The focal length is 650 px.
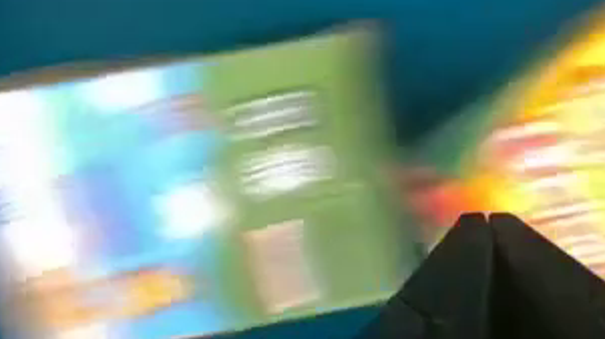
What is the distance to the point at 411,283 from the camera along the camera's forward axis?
0.256 feet

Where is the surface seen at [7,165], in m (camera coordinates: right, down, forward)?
(-0.067, -0.001, 0.166)

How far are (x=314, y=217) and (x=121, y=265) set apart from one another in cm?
4.8

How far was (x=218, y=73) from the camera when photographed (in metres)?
0.156

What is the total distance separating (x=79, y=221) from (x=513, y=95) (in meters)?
0.109

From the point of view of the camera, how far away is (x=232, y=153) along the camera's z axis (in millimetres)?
161

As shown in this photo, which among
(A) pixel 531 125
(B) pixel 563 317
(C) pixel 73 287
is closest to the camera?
(B) pixel 563 317

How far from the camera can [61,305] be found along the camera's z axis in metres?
0.177

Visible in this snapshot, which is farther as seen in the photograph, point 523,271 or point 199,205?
point 199,205

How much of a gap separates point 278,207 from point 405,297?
9.2cm

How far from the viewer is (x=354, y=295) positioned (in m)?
0.173

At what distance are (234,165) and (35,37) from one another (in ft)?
0.230

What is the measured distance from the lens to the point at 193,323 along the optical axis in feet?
0.569

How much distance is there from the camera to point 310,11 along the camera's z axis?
0.181 m

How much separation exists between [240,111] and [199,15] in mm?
40

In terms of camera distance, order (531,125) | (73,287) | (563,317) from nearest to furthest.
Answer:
(563,317) → (531,125) → (73,287)

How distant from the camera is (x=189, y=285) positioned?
0.170 m

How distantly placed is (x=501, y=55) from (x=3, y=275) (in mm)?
141

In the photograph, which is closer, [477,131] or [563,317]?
[563,317]

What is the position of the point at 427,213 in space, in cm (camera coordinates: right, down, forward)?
(3.3, 1.2, 16.8)

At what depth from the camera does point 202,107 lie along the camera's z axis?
6.22 inches

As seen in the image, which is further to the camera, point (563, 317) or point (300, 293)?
point (300, 293)

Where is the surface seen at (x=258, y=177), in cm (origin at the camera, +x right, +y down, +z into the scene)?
(-1.0, 0.2, 16.2)
